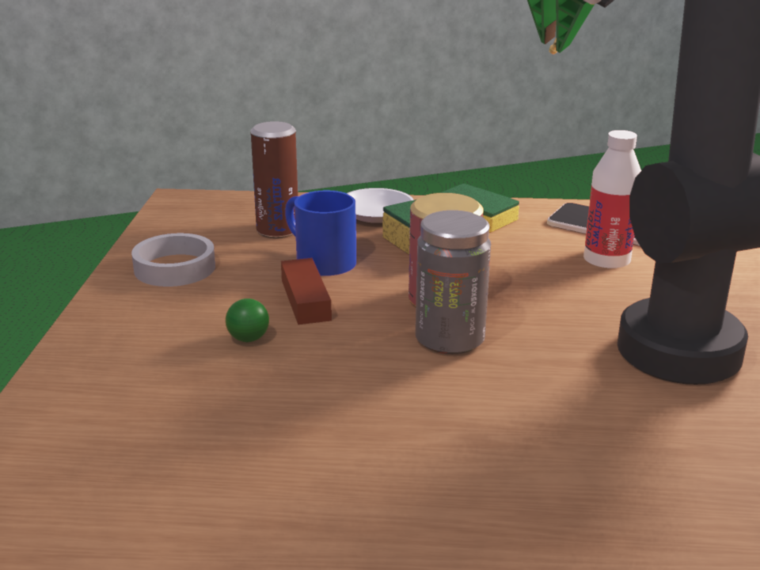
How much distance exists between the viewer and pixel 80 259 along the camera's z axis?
10.210ft

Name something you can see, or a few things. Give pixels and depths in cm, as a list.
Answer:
- mug (324, 229): 102.7 cm

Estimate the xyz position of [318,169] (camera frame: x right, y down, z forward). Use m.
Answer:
(-0.241, -0.456, 3.675)

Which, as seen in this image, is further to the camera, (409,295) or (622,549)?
(409,295)

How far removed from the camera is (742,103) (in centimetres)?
76.7

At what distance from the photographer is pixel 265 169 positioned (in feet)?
3.613

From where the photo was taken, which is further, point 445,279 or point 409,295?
point 409,295

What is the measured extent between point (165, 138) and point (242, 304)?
8.690ft

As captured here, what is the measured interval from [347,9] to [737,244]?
2.837 m

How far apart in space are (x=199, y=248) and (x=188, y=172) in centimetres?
248.7

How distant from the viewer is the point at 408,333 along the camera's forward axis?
3.073 ft

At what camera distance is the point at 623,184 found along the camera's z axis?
1.029 metres

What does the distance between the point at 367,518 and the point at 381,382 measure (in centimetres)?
18.5

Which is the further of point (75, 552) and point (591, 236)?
point (591, 236)

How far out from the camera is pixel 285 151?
109.5cm

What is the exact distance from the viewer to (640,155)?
13.420ft

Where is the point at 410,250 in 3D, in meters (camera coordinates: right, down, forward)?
(0.032, -0.036, 0.967)

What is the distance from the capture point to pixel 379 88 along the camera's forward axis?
3.620 meters
